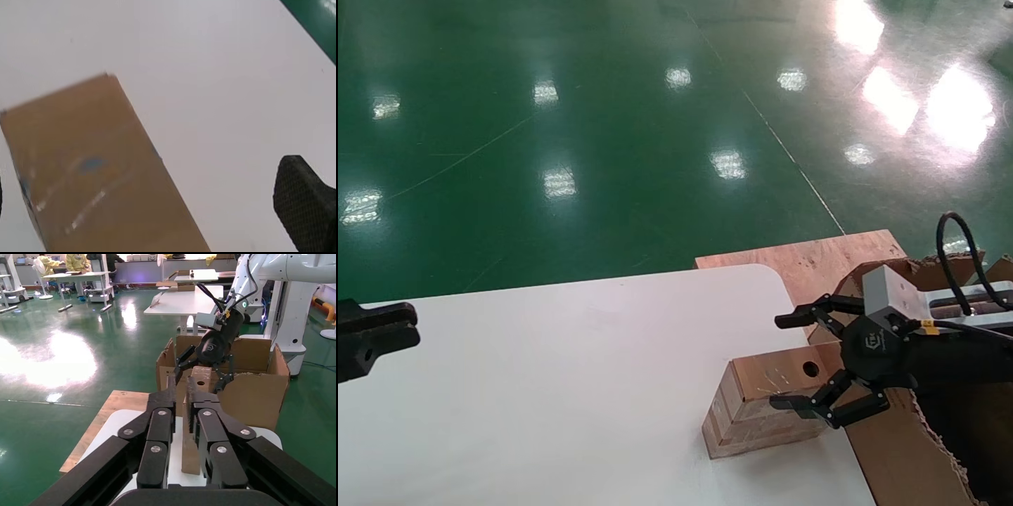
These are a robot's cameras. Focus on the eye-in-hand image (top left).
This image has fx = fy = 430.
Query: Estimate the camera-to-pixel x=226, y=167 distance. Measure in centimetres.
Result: 44.0
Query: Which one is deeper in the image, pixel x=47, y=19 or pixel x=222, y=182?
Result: pixel x=47, y=19
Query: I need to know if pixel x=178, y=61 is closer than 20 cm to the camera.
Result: No
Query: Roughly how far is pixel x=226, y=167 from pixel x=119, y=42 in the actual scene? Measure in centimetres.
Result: 19.0
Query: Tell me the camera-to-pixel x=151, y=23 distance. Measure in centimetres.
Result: 52.0
